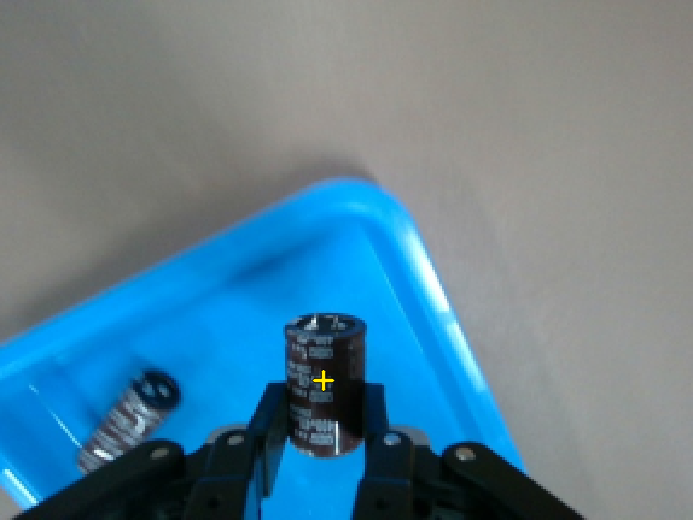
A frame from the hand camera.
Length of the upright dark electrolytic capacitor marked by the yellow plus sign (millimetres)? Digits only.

51

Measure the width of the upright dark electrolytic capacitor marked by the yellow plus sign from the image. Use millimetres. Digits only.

27

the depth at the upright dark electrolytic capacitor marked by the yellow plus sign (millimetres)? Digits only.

139

